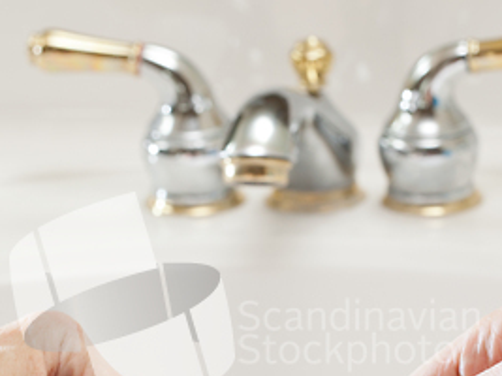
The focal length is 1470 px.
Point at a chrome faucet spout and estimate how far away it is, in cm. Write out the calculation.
Pixel: (294, 141)
Opposite edges: (294, 209), (298, 44)
Apparent span = sqrt((298 - 294)^2 + (209 - 44)^2) = 165 px
Real span: about 8.4 cm
Distance = focal length * real span / apparent span = 1470 * 8.4 / 165 = 74.8 cm
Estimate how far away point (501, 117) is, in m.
0.829
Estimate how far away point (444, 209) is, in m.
0.749
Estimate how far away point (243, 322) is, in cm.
72.0
